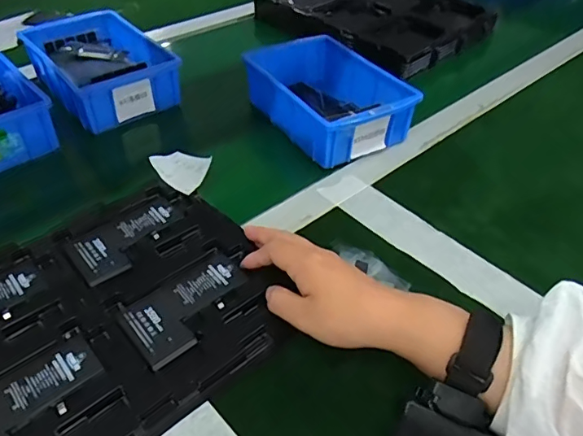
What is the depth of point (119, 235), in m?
0.43
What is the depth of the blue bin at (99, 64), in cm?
62.8
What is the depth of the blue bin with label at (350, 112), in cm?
58.8
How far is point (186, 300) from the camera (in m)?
0.38
